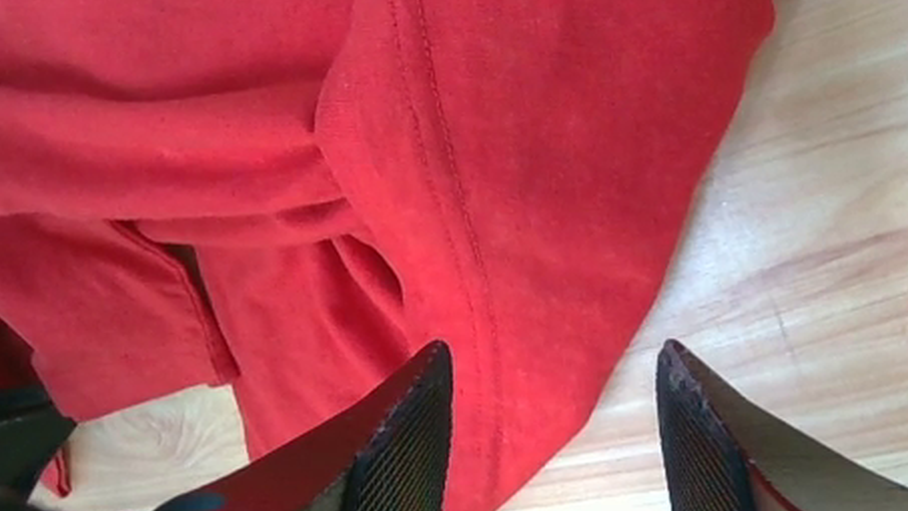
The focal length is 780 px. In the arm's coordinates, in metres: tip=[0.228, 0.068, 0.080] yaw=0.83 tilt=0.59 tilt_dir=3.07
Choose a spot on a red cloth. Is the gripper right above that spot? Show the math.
Red cloth: at (415, 111)
Going straight down, the gripper lands at: (630, 270)
Offset right in the picture ≈ -0.041 m
Offset up in the picture ≈ 0.041 m
Picture right, in the arm's axes = (cos(yaw), sin(yaw)) = (cos(0.83), sin(0.83)) = (0.675, 0.738)
Picture up, in the arm's axes = (-sin(yaw), cos(yaw)) = (-0.738, 0.675)
Move = offset right · picture right + offset up · picture up = -0.041 · (0.675, 0.738) + 0.041 · (-0.738, 0.675) = (-0.058, -0.003) m
New position = tip + move = (0.228, 0.068) + (-0.058, -0.003) = (0.170, 0.065) m
Length of the move = √((-0.058)² + (-0.003)²) = 0.058 m
Lined up (within 0.02 m)? 0.058 ≥ 0.02, so no
